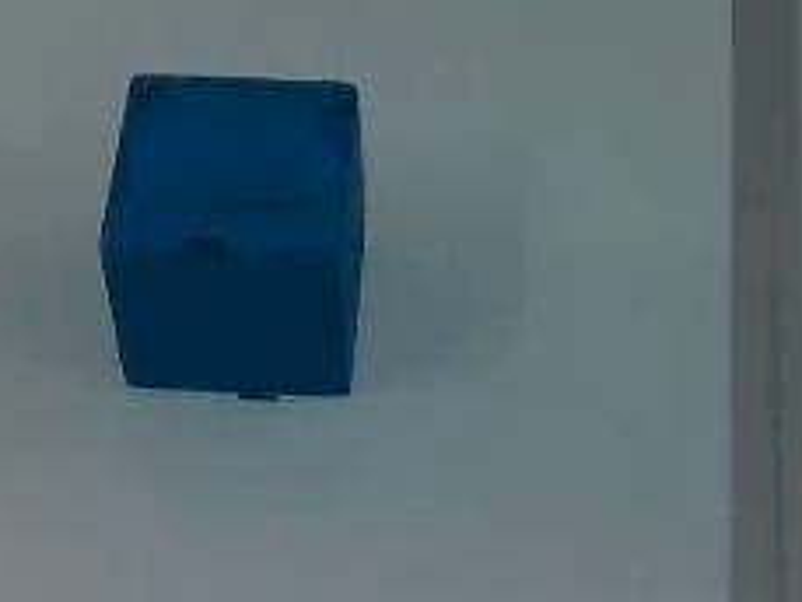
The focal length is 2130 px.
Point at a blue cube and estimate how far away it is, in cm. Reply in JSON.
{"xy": [236, 236], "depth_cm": 42.6}
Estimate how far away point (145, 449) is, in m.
0.46
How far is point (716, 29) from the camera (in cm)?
53.8
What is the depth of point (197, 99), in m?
0.45
